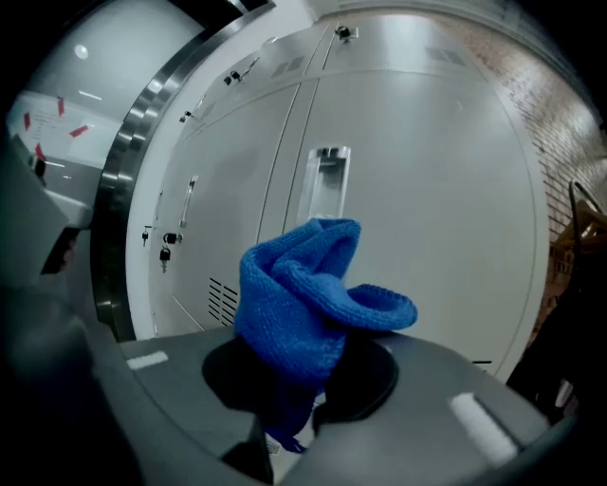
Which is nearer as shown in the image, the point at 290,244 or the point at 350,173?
the point at 290,244

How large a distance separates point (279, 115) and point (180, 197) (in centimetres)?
29.0

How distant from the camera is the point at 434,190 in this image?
0.289 ft

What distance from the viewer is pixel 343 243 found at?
0.082 meters

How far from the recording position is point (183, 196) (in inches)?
10.31

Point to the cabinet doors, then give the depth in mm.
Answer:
[428, 219], 90 mm

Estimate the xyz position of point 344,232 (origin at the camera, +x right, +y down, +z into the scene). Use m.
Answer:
(0.023, -0.006, 0.082)

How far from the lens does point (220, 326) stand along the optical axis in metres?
0.175

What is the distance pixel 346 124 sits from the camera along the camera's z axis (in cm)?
12.2

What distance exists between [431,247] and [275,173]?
0.544ft

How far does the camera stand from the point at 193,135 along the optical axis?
308mm

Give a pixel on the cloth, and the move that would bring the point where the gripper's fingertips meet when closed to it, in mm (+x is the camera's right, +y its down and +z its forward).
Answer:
(304, 305), offset (7, -27, -50)

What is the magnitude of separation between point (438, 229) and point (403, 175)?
0.170 feet

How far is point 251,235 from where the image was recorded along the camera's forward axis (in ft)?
0.521

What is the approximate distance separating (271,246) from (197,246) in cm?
21.5

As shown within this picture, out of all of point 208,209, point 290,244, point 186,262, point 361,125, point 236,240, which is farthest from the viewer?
point 186,262

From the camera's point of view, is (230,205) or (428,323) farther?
(230,205)

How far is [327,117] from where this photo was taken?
0.429 feet

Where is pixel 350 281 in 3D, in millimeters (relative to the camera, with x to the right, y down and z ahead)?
(37, 32, 112)
